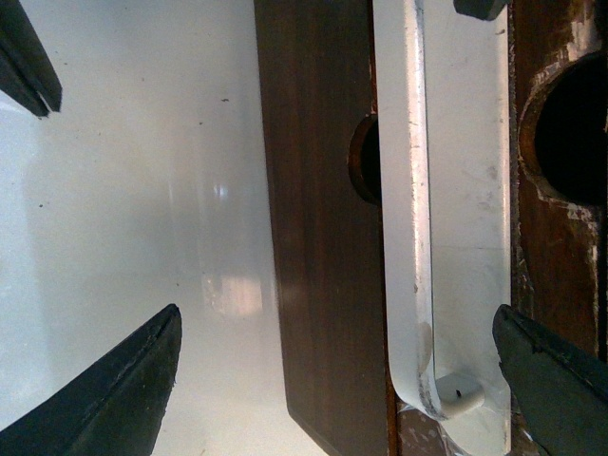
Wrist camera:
1. Compute the depth of the drawer near column 465, row 190 in camera coordinates. [cm] Roughly is fine. Number only.
12
2. Tell me the distance from the camera to point column 254, row 55. [cm] Roughly is fine. Number only.
25
3. Find the distance between point column 575, row 270 and the camera. [cm] Roughly is fine. Number only.
10
4. What's the camera depth reading for point column 342, row 222? [cm] Roughly is fine. Number only.
18
5. Camera-to-point column 1, row 232 range? [cm] Roughly is fine. Number only.
19
6. How much further from the lens than point column 558, row 288 is point column 403, row 414? [cm] Roughly is fine. Number only.
6
7. What distance separates point column 97, row 266 from the camera? [cm] Roughly is fine. Number only.
21
